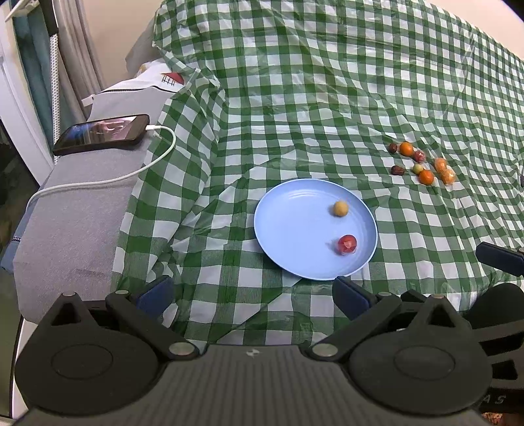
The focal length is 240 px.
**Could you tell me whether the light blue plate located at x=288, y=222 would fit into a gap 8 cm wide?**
no

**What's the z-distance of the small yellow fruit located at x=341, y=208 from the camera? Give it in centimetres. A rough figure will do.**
That's 39 cm.

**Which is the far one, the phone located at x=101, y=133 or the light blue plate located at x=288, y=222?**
The light blue plate.

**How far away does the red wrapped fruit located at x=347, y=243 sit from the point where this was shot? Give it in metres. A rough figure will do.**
It's about 0.34 m away.

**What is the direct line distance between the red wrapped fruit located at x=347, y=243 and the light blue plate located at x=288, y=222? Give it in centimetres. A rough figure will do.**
The distance is about 10 cm.

